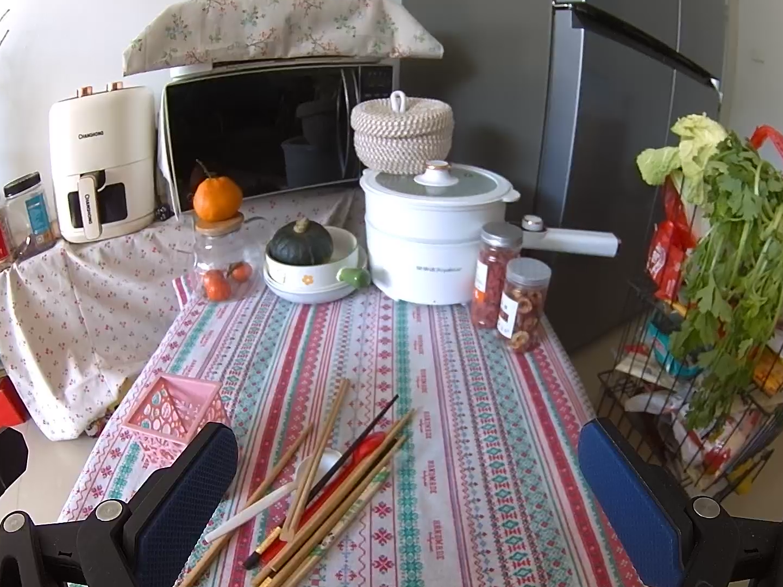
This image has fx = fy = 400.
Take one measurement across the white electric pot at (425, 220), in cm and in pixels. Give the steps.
True span ~ 22.3 cm
Edge pixels: (436, 161), (452, 303)
Span in pixels = sqrt((452 - 436)**2 + (303 - 161)**2) = 143 px
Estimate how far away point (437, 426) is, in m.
0.434
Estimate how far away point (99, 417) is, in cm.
63.6
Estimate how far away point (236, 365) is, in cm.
49.5
